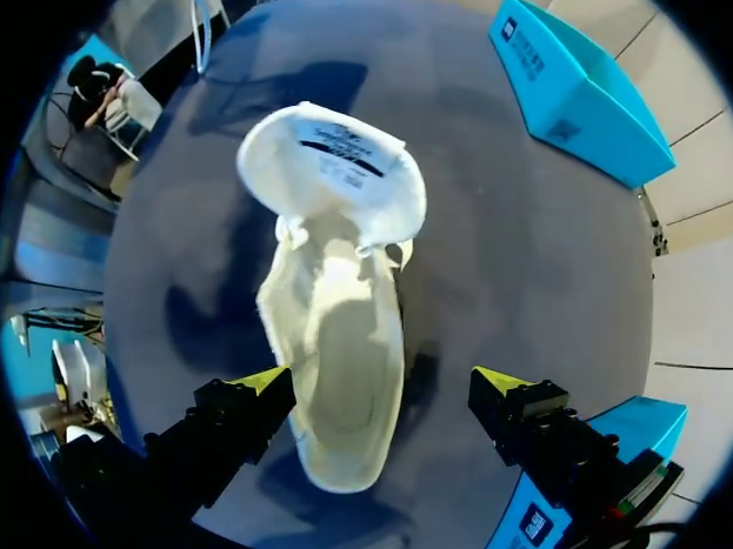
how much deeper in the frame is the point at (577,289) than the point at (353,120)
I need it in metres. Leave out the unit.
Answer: 0.16
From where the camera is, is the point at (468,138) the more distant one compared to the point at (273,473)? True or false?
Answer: true
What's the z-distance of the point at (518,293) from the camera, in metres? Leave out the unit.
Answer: 0.23
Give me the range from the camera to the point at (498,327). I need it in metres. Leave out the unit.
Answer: 0.22
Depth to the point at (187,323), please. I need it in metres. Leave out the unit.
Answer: 0.22
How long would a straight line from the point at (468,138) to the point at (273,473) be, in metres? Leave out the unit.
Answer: 0.46
